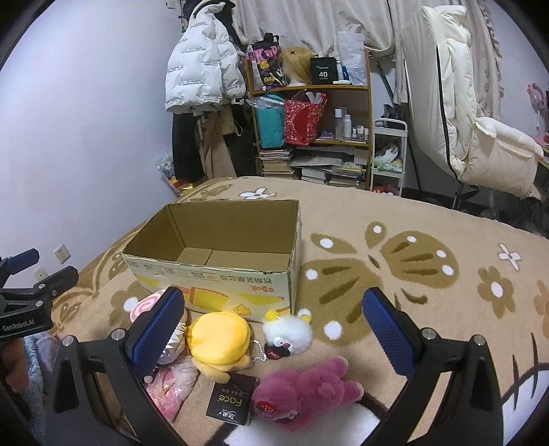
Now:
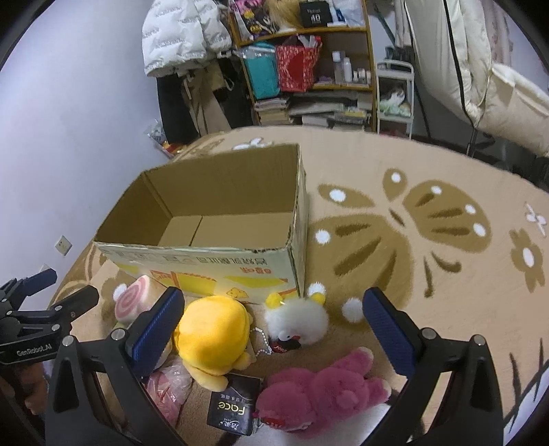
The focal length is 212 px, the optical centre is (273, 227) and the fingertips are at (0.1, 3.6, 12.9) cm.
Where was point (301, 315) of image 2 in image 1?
[293, 326]
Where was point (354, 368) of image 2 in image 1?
[332, 370]
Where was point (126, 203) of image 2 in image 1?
[150, 228]
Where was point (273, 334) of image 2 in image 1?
[269, 341]
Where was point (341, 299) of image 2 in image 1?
[324, 321]
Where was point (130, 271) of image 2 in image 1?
[149, 284]
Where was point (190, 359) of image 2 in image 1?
[199, 356]
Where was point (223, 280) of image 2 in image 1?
[235, 296]
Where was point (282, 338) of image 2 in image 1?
[276, 343]
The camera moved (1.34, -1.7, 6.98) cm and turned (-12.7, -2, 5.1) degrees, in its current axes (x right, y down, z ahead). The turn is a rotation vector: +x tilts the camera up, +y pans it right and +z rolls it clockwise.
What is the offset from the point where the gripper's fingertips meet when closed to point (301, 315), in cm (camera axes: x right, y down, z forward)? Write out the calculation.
Match in image 1: (293, 326)
Lens distortion: too large to triangulate
Depth by eye ≈ 17.4 cm
Right of the camera ≈ 2.5 cm
Down from the camera ≈ 7.7 cm
From the fingertips = (right, down, depth) - fingertips = (2.5, 7.7, 17.4) - (0.1, 3.6, 12.9) = (2.4, 4.1, 4.5) cm
Between the fingers? no
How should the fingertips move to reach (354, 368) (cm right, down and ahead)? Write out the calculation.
Match in image 1: (332, 370)
Lens distortion: large, but it has little effect on this depth
With the camera's turn undone = (332, 370) rotated by (12.7, 2, -5.1) degrees = (343, 305)
Parallax in y = 305 - 368 = -63 px
Pixels from centre = 305 - 227 = 78 px
Depth = (focal length * move down - pixels from centre * move ahead) / parallax = (212 * (-1.7) - 78 * 6.98) / (-63) = (-360.4 - 544.44) / (-63) = -904.84 / (-63) = 14.4 cm
Right of the camera ≈ 6.9 cm
Down from the camera ≈ 12.2 cm
From the fingertips = (right, down, depth) - fingertips = (6.9, 12.2, 14.4) - (0.1, 3.6, 12.9) = (6.8, 8.6, 1.5) cm
Between the fingers? no
